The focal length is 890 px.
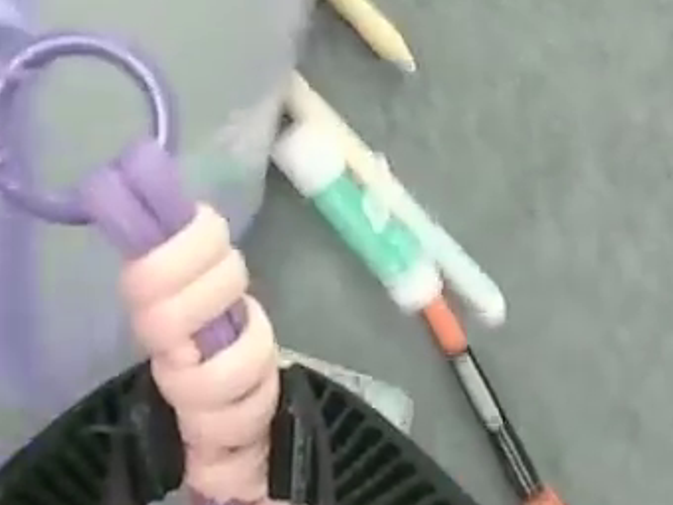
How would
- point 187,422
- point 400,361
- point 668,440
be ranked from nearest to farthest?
point 187,422 < point 400,361 < point 668,440

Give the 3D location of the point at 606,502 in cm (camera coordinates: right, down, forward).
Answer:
(11.4, 10.6, 38.5)

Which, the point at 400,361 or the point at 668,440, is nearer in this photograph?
the point at 400,361

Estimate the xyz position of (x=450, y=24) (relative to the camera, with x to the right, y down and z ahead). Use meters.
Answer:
(0.046, -0.092, 0.362)

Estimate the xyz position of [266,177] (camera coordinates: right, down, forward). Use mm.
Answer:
(-25, -27, 321)

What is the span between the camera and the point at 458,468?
35.2 cm

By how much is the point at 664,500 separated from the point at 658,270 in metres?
0.101

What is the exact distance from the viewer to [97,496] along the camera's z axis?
0.104m

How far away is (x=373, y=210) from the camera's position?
0.323 m

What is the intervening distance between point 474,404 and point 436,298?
4.8cm

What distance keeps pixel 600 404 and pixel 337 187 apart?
0.518 ft

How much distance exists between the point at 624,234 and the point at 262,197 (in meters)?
0.171

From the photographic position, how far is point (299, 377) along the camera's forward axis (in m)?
0.128

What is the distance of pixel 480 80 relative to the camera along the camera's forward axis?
367 millimetres

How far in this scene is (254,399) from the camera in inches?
4.88

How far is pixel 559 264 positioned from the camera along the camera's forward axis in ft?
1.246

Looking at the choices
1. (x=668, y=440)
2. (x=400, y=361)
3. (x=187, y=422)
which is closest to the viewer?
(x=187, y=422)

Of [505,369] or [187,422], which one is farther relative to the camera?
[505,369]

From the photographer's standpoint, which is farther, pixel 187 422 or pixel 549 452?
pixel 549 452

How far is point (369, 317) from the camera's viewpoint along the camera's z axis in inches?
13.28

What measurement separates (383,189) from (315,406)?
0.214 meters

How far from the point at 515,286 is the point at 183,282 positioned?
0.270 m

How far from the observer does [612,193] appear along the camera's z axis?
0.395m
